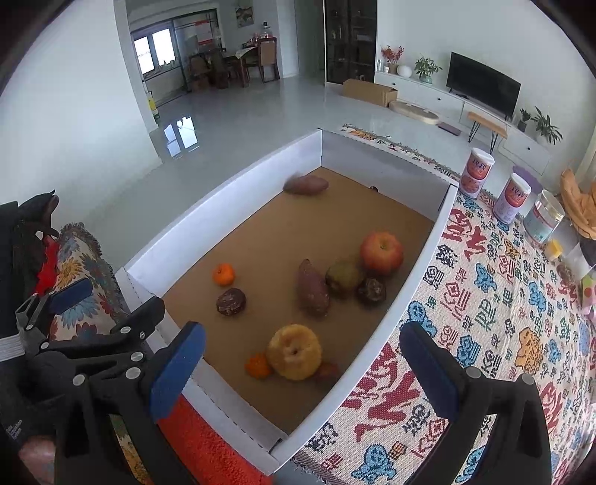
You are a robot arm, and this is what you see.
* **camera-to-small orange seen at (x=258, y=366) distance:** 0.243 m
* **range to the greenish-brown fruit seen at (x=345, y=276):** 0.289 m
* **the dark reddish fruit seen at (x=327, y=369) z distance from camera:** 0.241 m
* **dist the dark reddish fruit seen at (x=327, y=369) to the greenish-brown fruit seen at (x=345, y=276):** 0.118 m
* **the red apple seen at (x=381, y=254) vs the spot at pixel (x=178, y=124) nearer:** the red apple seen at (x=381, y=254)
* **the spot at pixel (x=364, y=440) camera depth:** 0.207 m
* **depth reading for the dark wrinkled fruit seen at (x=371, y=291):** 0.288 m
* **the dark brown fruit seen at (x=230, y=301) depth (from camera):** 0.286 m
